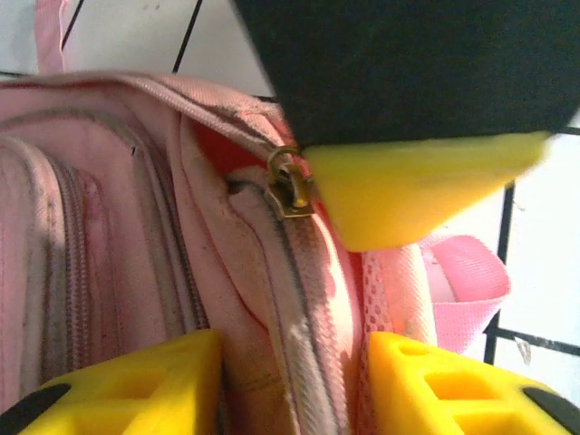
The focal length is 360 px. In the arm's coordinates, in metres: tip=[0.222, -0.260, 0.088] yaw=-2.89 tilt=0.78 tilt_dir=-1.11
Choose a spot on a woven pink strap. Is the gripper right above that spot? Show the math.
Woven pink strap: pixel (53, 26)
Where the gripper would land: (293, 350)
Error right in the image ≈ -0.198 m
Error up in the image ≈ 0.222 m
Image right, in the arm's axes = (cos(yaw), sin(yaw)) = (cos(-2.89), sin(-2.89)) = (-0.969, -0.249)
Image up, in the arm's axes = (-sin(yaw), cos(yaw)) = (0.249, -0.969)
Move = error right × image right + error up × image up = -0.198 × (-0.969, -0.249) + 0.222 × (0.249, -0.969) = (0.247, -0.166) m
New position = tip + move = (0.222, -0.260) + (0.247, -0.166) = (0.469, -0.426) m
Distance to move = √(0.247² + (-0.166)²) = 0.298 m
Lined up (within 0.02 m)? 0.298 ≥ 0.02, so no
